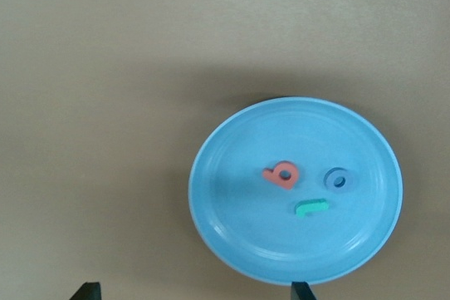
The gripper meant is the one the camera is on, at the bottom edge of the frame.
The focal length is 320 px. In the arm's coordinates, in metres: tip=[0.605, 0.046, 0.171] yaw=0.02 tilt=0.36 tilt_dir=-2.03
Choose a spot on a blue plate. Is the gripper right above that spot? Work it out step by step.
Blue plate: pixel (282, 230)
Where the gripper would land: (235, 164)
Offset right in the picture ≈ 0.050 m
Offset up in the picture ≈ -0.071 m
Picture right, in the arm's axes = (cos(yaw), sin(yaw)) = (cos(0.02), sin(0.02)) = (1.000, 0.020)
Picture up, in the arm's axes = (-sin(yaw), cos(yaw)) = (-0.020, 1.000)
Move = offset right * picture right + offset up * picture up = 0.050 * (1.000, 0.020) + (-0.071) * (-0.020, 1.000) = (0.051, -0.070) m
New position = tip + move = (0.605, 0.046) + (0.051, -0.070) = (0.656, -0.024) m
Distance to move = sqrt(0.051^2 + (-0.070)^2) = 0.087 m
Lined up (within 0.02 m)? 0.087 >= 0.02, so no
